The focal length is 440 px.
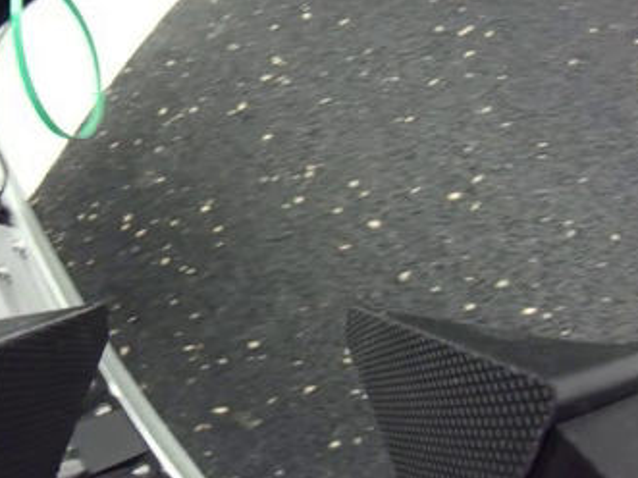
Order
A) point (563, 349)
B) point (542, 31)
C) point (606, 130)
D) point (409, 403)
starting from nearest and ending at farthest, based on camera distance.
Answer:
point (563, 349) → point (409, 403) → point (606, 130) → point (542, 31)

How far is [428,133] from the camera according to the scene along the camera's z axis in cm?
29.9

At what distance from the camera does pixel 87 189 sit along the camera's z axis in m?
0.394

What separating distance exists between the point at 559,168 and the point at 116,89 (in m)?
0.418

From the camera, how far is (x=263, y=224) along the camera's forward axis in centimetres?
32.8

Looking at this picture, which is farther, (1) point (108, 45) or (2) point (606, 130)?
(1) point (108, 45)

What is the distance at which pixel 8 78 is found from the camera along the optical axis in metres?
0.518

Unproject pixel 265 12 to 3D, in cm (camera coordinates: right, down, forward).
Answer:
(-4.3, -20.6, 36.0)

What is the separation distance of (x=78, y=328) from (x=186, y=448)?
28.9cm

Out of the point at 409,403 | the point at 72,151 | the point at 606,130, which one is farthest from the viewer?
the point at 72,151

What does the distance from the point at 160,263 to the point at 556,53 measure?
361 mm

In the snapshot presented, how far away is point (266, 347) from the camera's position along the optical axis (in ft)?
1.022

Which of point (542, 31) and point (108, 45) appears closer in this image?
point (542, 31)

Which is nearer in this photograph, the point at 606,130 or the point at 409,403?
the point at 409,403

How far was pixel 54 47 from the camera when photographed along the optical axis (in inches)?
19.04

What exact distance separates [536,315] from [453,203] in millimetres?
94

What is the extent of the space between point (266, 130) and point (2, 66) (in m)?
0.536

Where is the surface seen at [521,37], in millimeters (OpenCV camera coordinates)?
(162, -146, 285)

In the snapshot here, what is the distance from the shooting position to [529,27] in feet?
0.931

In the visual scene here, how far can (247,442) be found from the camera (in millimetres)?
304

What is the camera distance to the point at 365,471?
27.5 centimetres

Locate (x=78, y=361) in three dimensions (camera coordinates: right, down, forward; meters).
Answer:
(-0.049, 0.027, 0.080)

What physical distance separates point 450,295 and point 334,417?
113 millimetres
